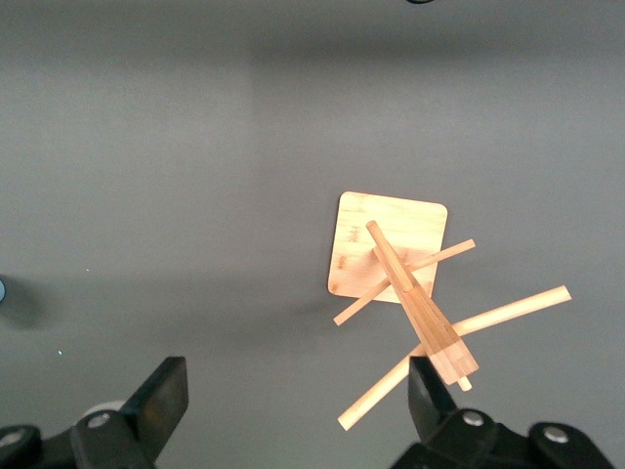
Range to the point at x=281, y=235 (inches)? 23
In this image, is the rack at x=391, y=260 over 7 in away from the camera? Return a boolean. True
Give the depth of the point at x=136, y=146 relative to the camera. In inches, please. 22
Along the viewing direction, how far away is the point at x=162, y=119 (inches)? 22
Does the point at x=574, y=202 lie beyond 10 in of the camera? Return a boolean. True
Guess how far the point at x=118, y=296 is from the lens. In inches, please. 24
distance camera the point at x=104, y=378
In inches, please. 25
